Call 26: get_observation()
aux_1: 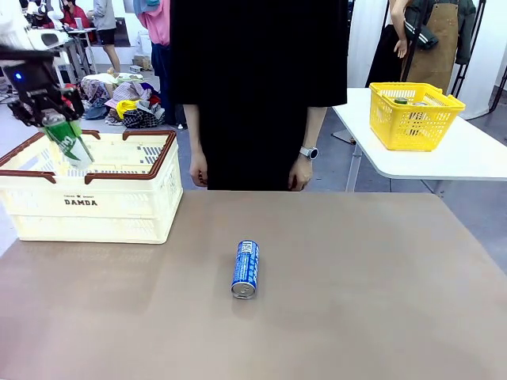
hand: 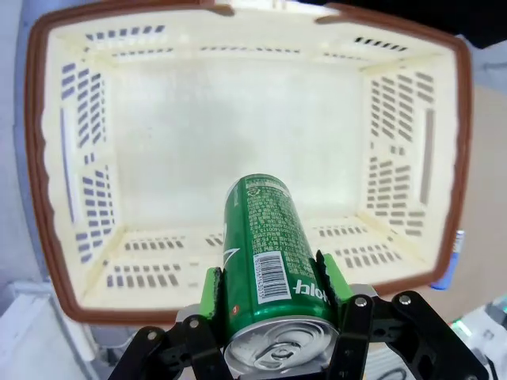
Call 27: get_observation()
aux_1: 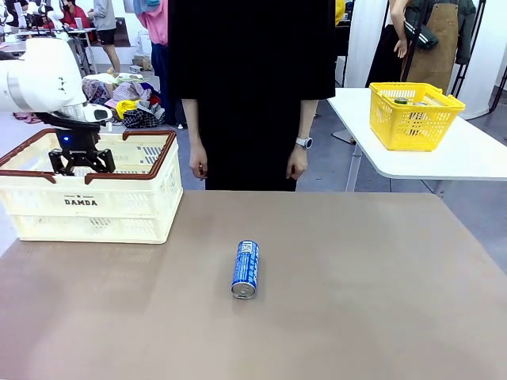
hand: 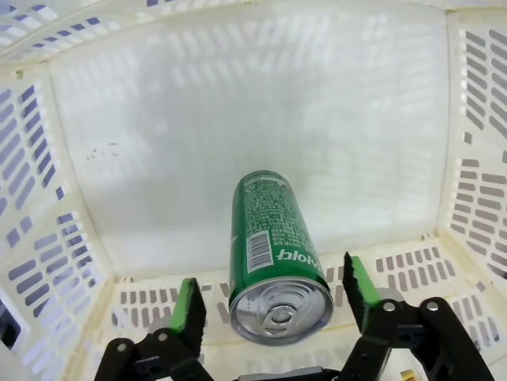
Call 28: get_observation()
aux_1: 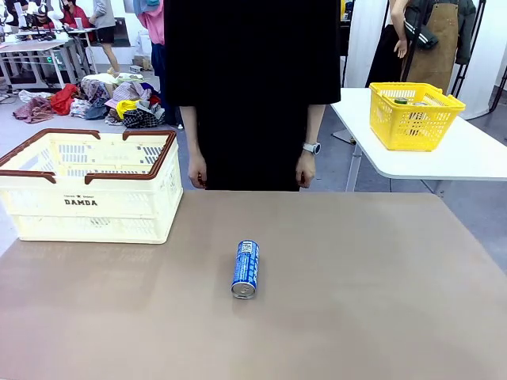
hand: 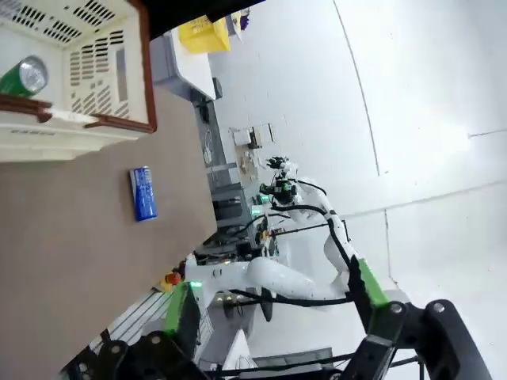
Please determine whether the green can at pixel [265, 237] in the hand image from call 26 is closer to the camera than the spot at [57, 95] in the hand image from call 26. yes
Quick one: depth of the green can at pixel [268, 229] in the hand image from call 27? 160 millimeters
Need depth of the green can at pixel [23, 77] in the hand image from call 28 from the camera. 241 millimeters
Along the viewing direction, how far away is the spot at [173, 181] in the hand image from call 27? 240 millimeters
